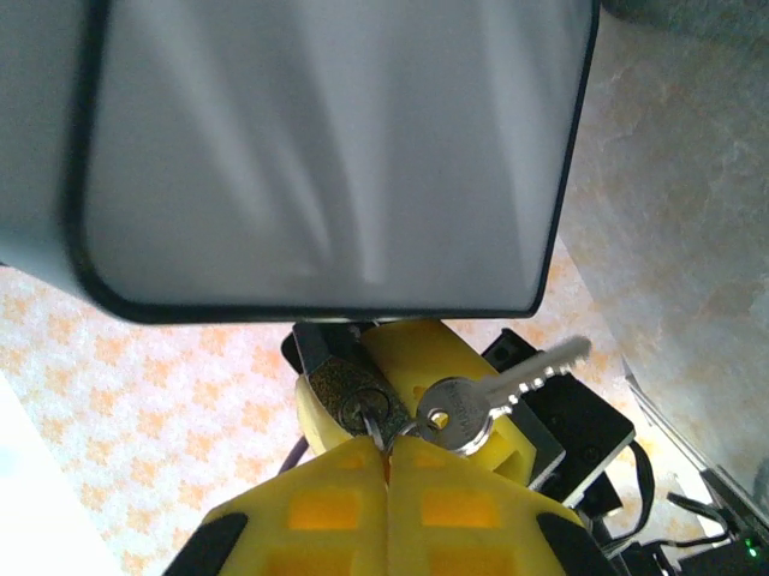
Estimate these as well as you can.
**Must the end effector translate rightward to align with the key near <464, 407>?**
yes

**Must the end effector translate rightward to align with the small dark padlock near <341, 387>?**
no

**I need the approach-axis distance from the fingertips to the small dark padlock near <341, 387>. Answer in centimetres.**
1.8 centimetres ahead.

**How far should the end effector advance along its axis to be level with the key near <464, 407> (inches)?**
Approximately 0.8 inches.

